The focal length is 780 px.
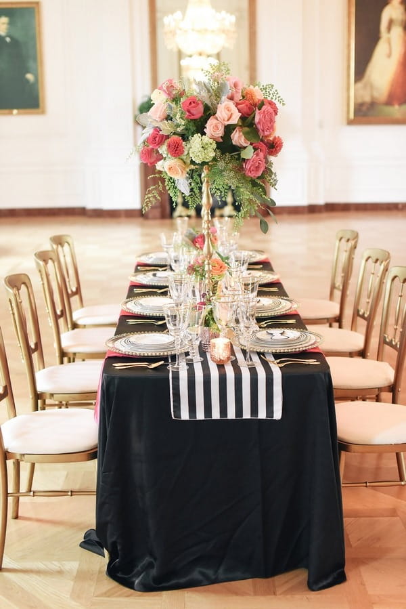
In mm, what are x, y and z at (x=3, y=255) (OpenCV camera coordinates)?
(-2419, -600, 9430)

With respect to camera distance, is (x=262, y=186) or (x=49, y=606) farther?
(x=262, y=186)

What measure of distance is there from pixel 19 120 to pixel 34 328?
9873 millimetres

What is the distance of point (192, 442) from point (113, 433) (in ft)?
0.88

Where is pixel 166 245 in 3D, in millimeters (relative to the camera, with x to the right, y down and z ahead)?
(-197, -315, 4152)

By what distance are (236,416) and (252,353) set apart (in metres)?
0.31

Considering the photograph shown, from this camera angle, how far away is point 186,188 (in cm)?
322

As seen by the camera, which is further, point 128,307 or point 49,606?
point 128,307

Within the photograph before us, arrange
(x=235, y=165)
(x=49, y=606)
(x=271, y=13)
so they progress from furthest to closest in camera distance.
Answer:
1. (x=271, y=13)
2. (x=235, y=165)
3. (x=49, y=606)

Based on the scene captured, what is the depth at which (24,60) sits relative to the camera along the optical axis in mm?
12555

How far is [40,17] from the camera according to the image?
12422mm

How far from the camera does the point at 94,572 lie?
9.16 feet

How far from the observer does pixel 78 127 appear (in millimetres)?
12812

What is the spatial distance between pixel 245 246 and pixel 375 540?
273 inches

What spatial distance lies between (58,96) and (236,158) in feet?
33.9

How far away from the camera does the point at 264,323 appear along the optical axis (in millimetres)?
3199

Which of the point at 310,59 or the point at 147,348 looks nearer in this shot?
the point at 147,348

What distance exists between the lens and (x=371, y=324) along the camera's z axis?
3902mm

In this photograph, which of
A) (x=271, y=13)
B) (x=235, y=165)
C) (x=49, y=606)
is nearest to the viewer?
(x=49, y=606)

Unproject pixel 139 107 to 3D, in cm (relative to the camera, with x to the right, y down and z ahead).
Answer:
(-99, -305, 1202)

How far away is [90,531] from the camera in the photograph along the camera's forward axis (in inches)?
119

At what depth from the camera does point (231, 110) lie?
2939mm

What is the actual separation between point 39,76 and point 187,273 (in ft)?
33.9
